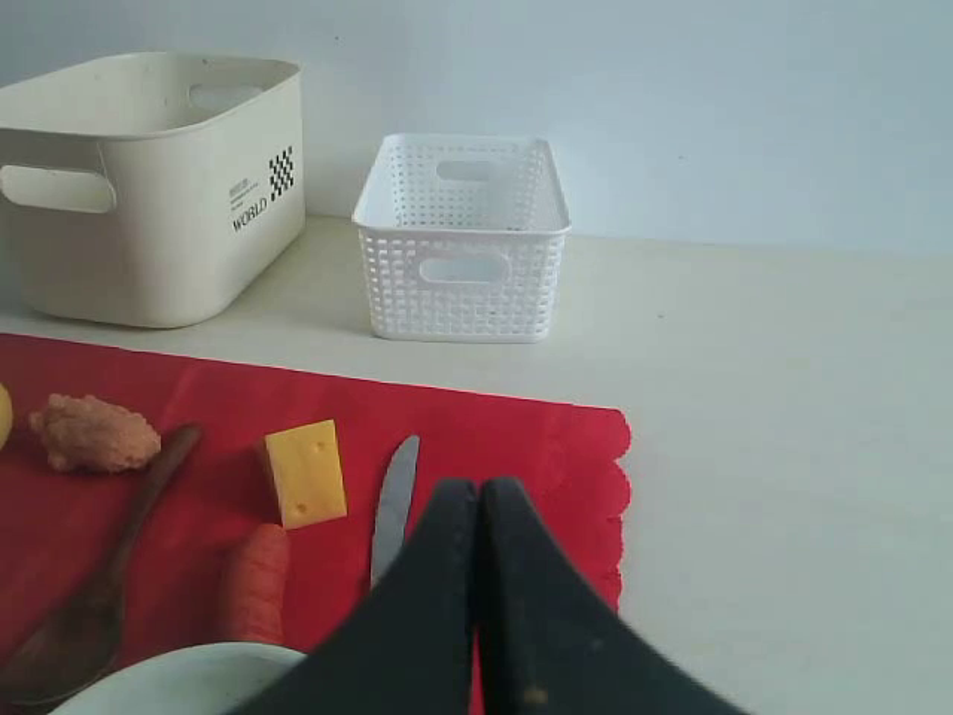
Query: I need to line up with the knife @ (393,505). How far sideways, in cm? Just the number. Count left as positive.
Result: 3.9
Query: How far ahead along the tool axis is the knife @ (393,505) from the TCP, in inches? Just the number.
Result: 8.6
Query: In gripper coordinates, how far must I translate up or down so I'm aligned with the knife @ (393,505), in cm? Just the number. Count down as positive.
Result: 14.1
